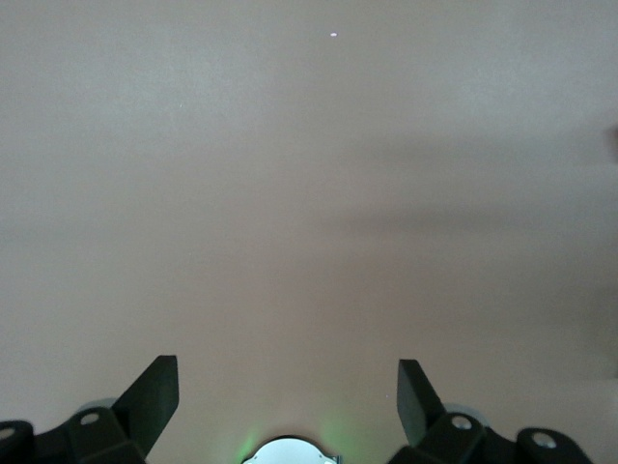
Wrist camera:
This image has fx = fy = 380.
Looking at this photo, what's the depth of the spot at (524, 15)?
20 inches
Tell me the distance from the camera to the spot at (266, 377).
27 inches
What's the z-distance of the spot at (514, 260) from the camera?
24 inches
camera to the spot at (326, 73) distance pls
21 inches
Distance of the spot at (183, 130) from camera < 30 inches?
yes
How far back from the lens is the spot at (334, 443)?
29 inches
